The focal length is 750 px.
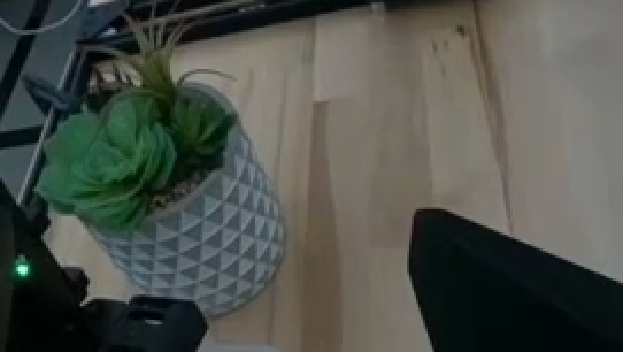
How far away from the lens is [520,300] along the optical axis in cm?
8.8

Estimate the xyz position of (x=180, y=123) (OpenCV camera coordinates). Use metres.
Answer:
(-0.086, -0.034, 0.480)

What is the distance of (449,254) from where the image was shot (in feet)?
0.335

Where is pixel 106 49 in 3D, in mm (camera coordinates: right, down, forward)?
(-223, -138, 786)

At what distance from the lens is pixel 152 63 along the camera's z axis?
1.613 ft

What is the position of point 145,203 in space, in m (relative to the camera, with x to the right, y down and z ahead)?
(-0.105, 0.018, 0.466)

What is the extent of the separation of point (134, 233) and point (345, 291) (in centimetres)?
16.1

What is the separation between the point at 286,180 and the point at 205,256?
141 millimetres

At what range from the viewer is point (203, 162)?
18.84 inches

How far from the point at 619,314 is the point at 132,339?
278 millimetres

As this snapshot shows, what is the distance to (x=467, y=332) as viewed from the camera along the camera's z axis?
0.099m

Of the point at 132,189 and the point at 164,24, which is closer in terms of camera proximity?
the point at 132,189

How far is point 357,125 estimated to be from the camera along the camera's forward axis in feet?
2.112

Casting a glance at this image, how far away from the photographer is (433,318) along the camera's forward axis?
10.8cm

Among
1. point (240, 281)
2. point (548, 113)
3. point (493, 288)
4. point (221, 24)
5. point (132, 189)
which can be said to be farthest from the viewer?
point (221, 24)

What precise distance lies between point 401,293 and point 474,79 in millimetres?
204

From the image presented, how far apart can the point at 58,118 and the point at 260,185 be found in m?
0.303

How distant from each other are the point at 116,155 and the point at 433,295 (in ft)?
1.271

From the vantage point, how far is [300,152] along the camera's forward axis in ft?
2.100

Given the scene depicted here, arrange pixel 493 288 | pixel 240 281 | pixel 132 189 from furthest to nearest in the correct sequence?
pixel 240 281 > pixel 132 189 > pixel 493 288

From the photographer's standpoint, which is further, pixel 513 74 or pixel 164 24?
pixel 164 24

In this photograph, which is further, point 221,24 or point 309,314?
point 221,24

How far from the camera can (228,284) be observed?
53.2 cm
